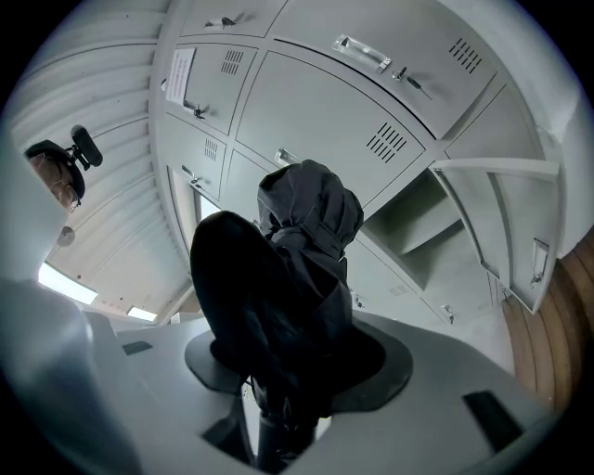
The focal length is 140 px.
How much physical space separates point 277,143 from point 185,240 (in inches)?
117.36

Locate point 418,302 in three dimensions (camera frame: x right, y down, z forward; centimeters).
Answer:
(53.0, 29.2, 47.0)

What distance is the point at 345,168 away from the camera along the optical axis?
0.300m

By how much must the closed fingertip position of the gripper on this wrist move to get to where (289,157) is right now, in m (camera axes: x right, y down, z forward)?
(-0.015, -0.258, 0.227)

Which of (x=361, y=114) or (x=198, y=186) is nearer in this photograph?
(x=361, y=114)

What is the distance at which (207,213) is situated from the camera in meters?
2.113

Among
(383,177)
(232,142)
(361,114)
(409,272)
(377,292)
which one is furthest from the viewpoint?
(377,292)

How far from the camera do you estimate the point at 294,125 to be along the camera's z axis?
277 millimetres

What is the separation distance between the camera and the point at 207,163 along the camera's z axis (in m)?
0.442

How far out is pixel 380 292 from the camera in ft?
1.695

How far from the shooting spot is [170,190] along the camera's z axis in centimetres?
140.3

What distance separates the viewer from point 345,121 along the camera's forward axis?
23.4 cm

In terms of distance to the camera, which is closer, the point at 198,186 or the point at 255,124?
the point at 255,124

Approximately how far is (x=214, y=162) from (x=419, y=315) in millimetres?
1132

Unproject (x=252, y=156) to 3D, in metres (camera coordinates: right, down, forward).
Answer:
(-0.130, -0.234, 0.365)

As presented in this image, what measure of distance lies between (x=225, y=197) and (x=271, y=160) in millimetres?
277

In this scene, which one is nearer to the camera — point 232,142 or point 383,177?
point 383,177

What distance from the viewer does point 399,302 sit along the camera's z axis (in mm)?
513

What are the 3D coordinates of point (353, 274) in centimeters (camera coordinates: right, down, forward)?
(21.4, 14.5, 51.0)

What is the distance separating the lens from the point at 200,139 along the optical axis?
1.247ft

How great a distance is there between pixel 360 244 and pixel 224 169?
524 millimetres

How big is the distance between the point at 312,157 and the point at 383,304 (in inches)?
26.76

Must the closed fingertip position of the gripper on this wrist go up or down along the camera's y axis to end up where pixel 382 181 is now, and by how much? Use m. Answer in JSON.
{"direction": "up", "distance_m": 0.181}

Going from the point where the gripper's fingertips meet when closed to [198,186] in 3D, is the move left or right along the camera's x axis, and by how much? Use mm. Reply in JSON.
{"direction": "left", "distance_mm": 438}

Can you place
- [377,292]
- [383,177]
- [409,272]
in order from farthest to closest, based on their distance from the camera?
[377,292], [409,272], [383,177]

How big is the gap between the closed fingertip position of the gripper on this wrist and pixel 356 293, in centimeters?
58.4

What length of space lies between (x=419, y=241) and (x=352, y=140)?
1.244ft
